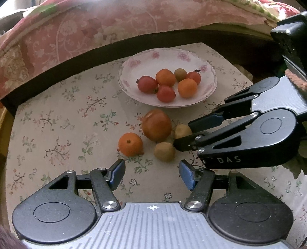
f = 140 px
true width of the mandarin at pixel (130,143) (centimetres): 3
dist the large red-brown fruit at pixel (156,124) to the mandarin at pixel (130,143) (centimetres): 4
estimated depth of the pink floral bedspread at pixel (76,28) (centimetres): 23
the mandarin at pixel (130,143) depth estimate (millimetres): 182
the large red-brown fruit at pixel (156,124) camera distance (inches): 7
